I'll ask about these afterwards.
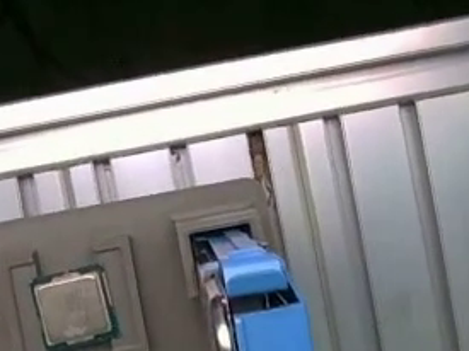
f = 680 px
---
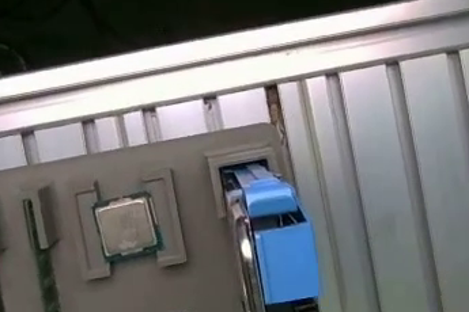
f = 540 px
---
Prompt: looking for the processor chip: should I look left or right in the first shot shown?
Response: left

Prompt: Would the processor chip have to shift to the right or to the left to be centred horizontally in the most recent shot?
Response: right

